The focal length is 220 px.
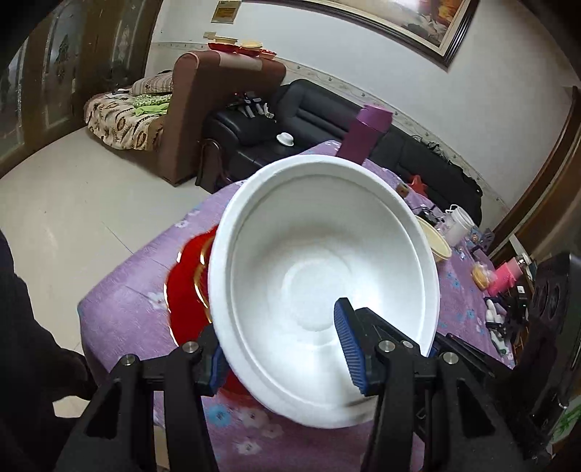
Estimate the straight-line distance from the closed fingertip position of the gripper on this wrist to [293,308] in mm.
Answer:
17

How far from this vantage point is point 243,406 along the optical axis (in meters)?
0.16

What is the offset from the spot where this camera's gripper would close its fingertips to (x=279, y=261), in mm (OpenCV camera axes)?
(-7, -24, 15)

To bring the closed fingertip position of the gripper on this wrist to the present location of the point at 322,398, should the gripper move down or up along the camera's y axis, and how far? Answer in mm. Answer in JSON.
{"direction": "down", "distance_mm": 47}

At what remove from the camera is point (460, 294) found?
42.8 cm

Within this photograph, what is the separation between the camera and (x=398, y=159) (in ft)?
4.46

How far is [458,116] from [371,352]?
1.99 metres

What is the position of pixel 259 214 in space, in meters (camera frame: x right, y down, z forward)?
(-0.017, -0.017, 0.121)

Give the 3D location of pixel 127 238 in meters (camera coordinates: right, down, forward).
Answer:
(-0.921, -0.034, 1.022)

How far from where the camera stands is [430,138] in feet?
4.51

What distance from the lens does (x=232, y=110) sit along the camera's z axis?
1.20m

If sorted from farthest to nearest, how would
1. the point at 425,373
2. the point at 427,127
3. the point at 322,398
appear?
the point at 427,127 → the point at 322,398 → the point at 425,373

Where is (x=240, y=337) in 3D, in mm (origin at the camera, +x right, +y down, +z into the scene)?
(-23, 44, 97)

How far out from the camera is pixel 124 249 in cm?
97.5

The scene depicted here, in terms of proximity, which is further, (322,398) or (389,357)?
(322,398)

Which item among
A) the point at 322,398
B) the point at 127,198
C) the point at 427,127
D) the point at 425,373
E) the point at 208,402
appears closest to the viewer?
the point at 425,373

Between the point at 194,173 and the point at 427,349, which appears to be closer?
the point at 427,349

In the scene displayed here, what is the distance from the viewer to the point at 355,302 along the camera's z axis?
0.16 meters

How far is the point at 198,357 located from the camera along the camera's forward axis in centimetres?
7.4

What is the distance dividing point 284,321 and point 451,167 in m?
1.83

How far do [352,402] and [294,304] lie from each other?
0.246 ft

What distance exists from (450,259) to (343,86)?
159.1cm

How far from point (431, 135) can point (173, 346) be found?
196.7cm

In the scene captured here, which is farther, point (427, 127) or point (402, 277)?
point (427, 127)

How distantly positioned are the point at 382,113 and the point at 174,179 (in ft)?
4.54

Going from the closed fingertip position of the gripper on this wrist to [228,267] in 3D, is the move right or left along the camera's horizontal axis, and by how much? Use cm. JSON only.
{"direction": "left", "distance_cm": 2.7}

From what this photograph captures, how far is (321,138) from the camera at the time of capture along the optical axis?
4.714 feet
